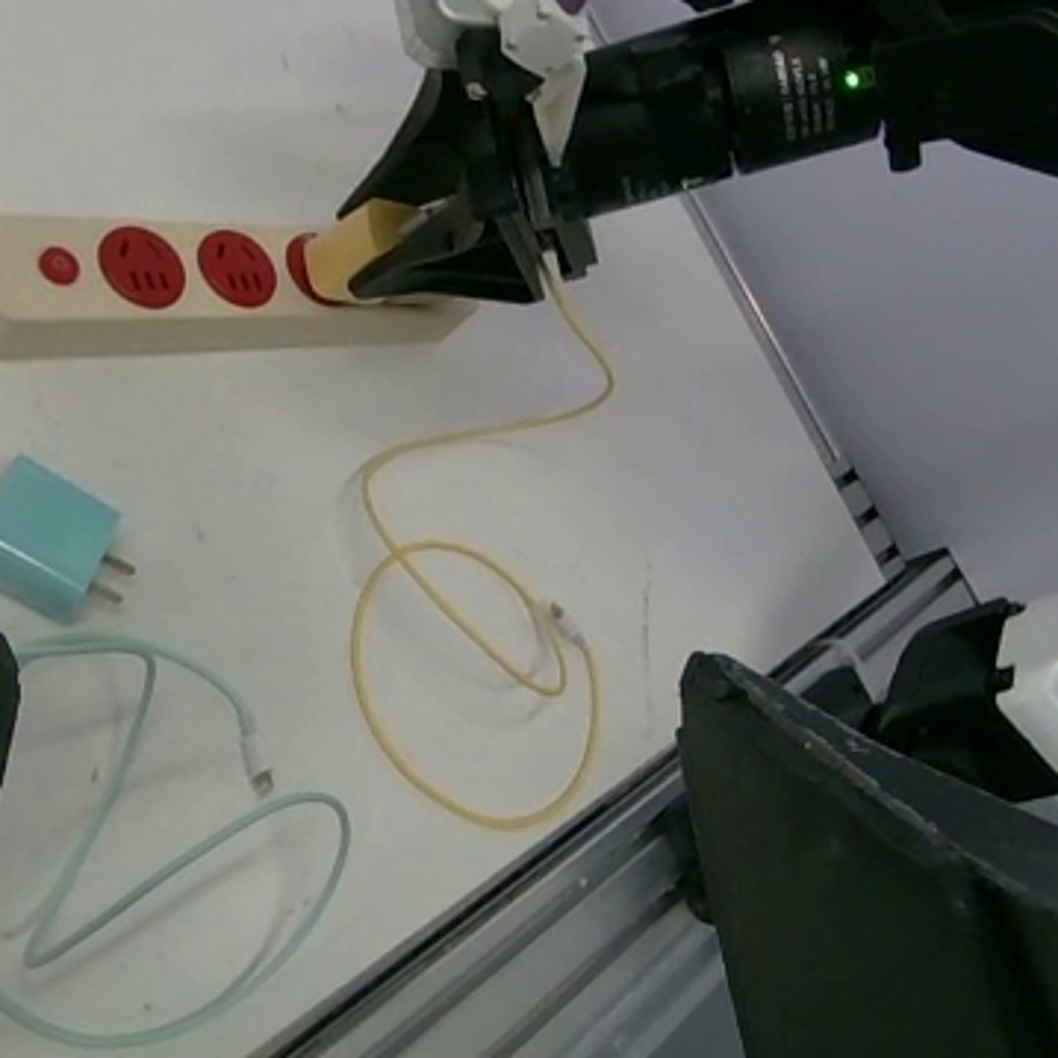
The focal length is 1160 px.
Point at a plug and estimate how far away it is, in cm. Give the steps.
Position in the image: (36, 543)
Opposite edges: (4, 594), (66, 477)
Size in pixels = √((66 - 4)² + (594 - 477)²) = 132 px
Actual size ≈ 4.6 cm
Distance = focal length · actual size / size in pixels = 1160 · 4.6 / 132 = 40.4 cm
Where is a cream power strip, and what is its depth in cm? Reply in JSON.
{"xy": [63, 284], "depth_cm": 43.2}
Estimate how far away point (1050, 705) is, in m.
0.468
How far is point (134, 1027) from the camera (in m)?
0.380
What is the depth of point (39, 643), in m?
0.408
